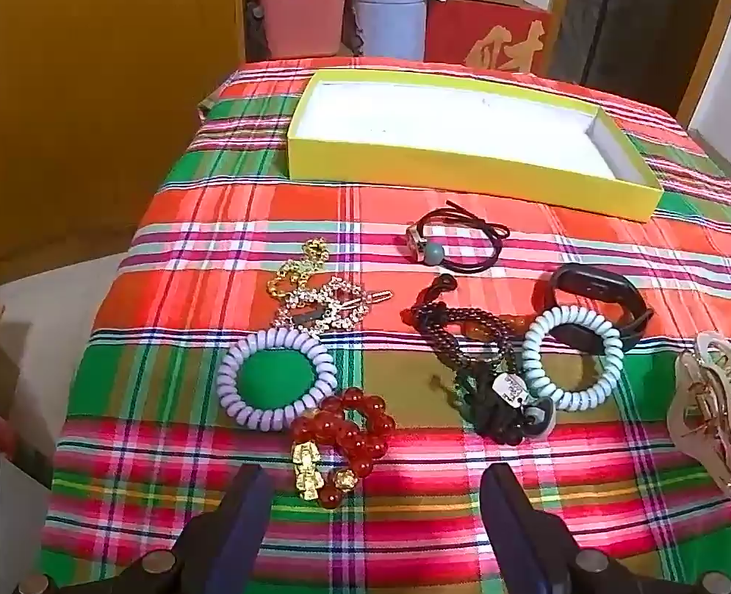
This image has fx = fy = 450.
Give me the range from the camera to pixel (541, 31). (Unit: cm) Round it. approx. 113 cm
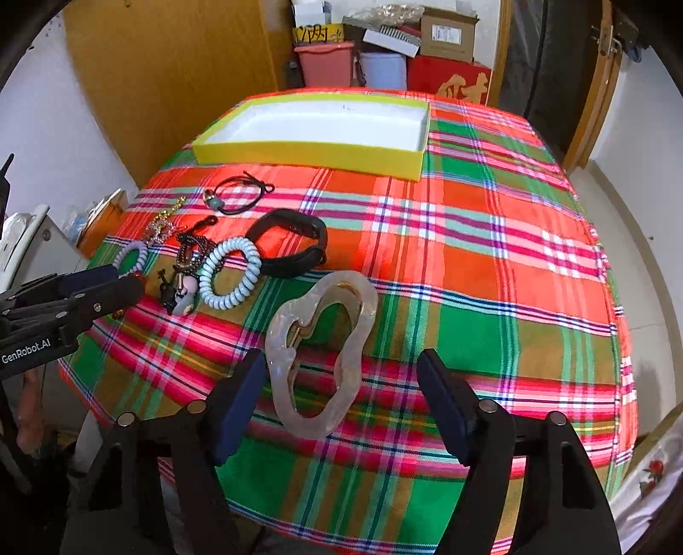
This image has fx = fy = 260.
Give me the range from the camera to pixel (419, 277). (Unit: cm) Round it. approx. 17 cm
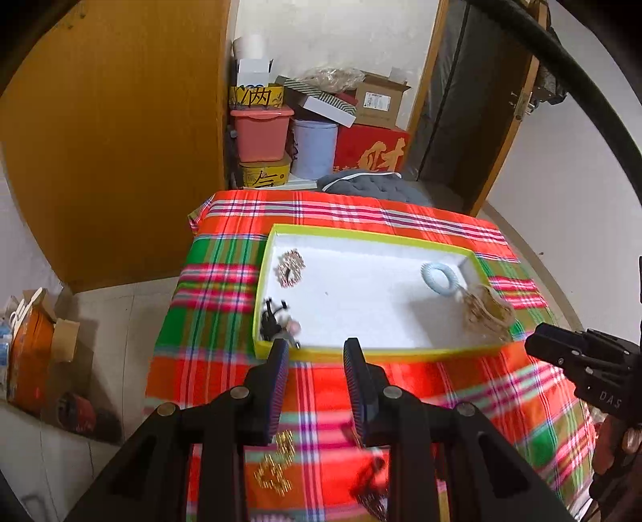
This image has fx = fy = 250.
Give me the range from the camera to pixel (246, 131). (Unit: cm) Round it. approx. 71 cm
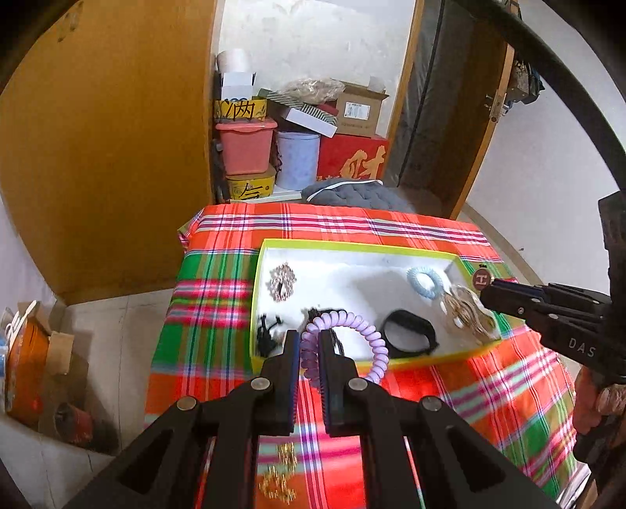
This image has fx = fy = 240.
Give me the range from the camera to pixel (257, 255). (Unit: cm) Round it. approx. 30 cm
